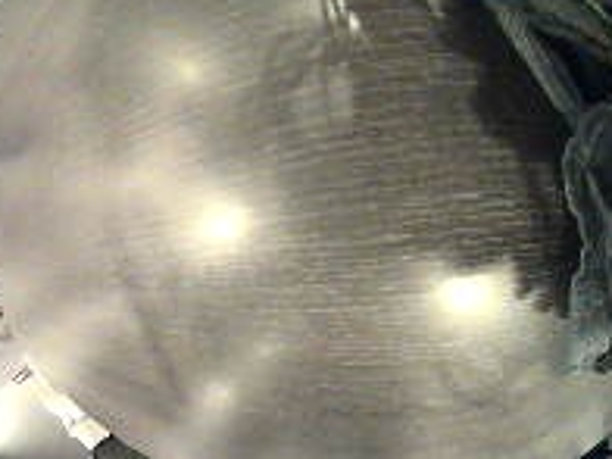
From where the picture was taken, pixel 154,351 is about 0.089 metres away.
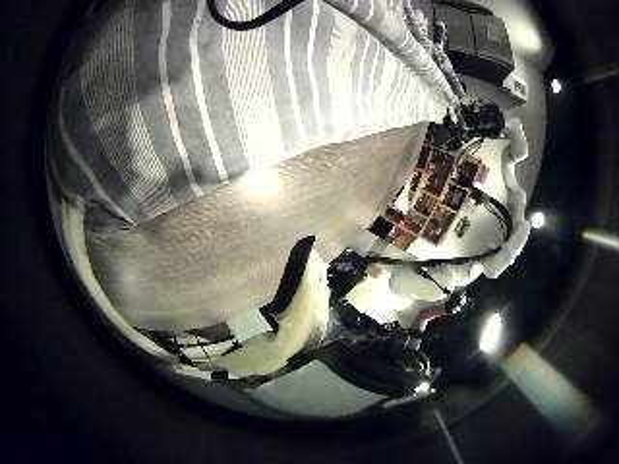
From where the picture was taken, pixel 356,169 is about 0.205 metres away.
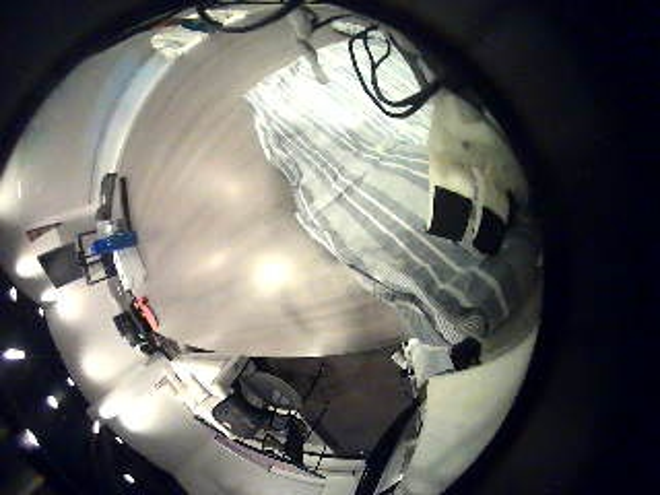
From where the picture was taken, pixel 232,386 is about 1.182 metres away.
